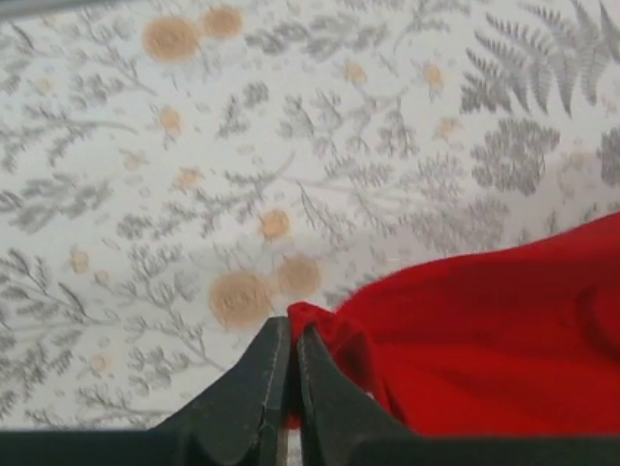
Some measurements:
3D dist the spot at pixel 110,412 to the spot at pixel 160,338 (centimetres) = 5.3
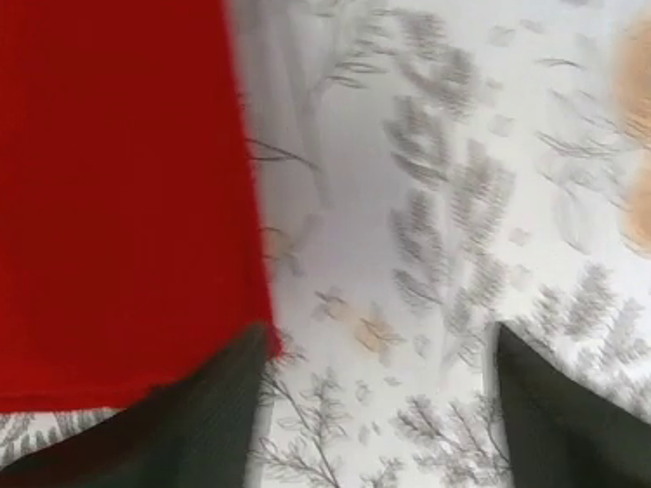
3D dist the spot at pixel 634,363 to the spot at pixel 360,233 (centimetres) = 10.8
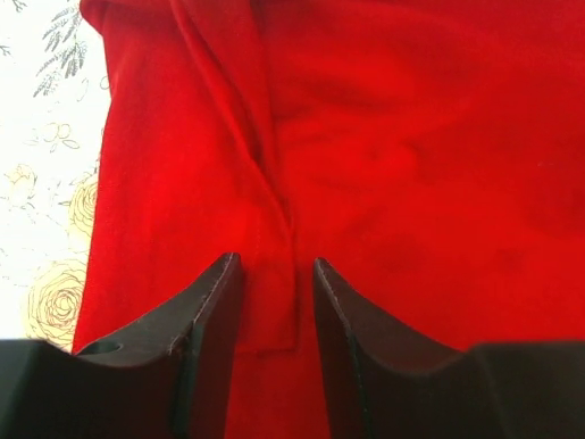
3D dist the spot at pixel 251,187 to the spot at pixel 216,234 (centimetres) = 2.1
